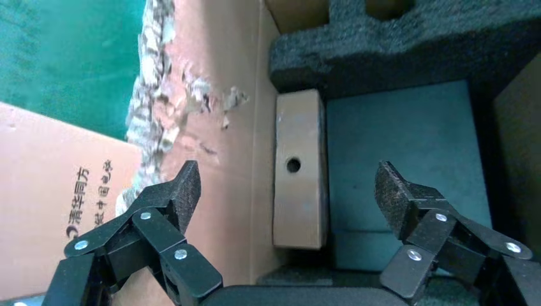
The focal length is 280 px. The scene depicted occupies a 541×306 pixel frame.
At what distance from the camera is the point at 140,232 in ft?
0.33

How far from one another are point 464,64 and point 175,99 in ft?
0.96

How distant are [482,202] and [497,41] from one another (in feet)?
0.53

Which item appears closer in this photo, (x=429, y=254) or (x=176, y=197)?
(x=429, y=254)

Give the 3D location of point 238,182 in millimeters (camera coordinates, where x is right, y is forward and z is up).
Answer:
(-29, 249, -23)

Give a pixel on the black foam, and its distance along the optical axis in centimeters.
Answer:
[409,45], 26.8 centimeters

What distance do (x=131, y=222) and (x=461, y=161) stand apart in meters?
0.34

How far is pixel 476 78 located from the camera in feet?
1.02

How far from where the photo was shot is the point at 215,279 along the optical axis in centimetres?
7.6

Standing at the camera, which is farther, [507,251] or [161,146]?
[161,146]

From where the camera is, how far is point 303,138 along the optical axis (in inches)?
12.77

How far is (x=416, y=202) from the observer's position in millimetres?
119

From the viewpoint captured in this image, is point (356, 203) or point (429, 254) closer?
point (429, 254)

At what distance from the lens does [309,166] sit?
0.32m

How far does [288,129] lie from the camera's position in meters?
0.33

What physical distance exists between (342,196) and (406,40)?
0.19 meters

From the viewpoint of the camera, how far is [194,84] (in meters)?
0.19

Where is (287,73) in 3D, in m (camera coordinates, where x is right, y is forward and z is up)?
(0.018, 0.315, 0.094)
